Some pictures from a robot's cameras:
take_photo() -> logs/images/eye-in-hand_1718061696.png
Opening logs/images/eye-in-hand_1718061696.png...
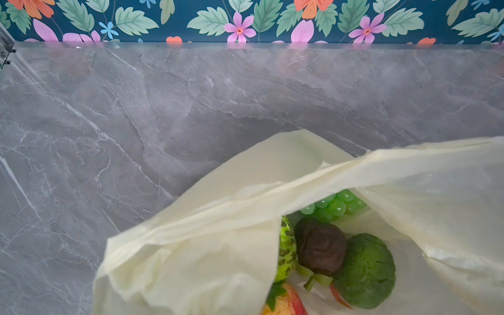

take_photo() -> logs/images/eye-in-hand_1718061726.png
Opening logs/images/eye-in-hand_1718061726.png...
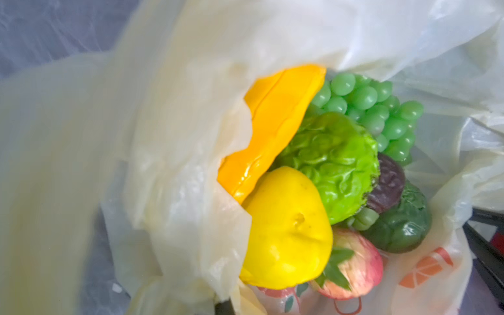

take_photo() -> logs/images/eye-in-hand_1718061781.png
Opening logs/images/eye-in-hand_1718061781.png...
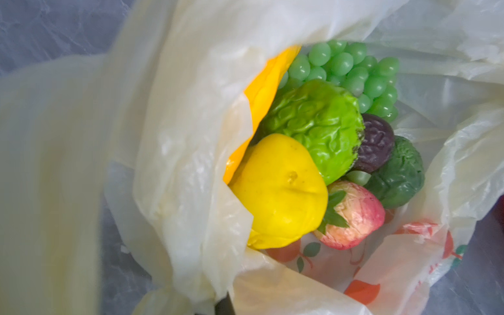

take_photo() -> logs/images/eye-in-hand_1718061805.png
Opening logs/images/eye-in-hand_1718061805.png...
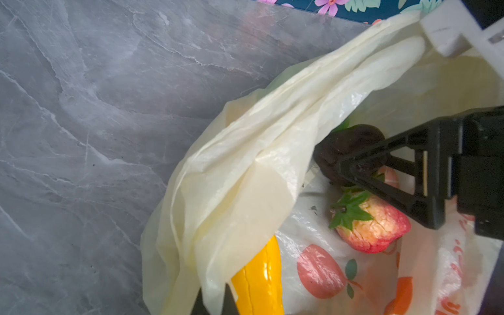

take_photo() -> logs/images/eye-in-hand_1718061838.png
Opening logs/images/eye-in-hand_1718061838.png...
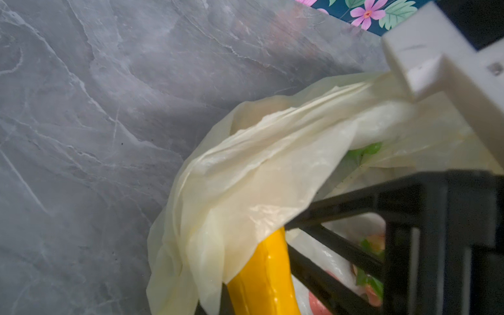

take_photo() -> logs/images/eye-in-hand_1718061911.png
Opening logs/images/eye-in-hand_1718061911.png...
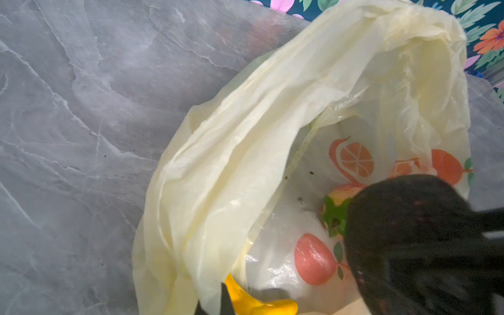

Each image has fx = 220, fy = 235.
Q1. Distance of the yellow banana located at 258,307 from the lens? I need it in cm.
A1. 16.4 cm

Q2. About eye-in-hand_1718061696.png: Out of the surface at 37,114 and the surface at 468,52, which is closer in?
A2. the surface at 37,114

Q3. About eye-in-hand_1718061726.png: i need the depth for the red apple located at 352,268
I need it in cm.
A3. 16.3 cm

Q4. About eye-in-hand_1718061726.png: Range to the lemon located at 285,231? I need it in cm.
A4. 11.9 cm

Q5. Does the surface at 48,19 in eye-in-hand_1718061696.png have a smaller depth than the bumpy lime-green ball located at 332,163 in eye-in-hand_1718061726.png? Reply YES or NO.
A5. NO

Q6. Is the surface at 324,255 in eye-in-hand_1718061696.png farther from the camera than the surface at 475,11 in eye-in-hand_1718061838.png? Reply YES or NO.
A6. YES

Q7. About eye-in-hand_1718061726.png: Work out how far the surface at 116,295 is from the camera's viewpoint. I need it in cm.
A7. 10.6 cm

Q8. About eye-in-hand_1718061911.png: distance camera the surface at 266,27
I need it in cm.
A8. 35.8 cm

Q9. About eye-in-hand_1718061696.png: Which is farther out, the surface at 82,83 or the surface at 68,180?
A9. the surface at 82,83

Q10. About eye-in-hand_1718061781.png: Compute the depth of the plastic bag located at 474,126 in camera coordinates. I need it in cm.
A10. 24.0 cm

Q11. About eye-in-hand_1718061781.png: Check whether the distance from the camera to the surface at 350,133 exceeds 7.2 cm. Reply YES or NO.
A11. YES

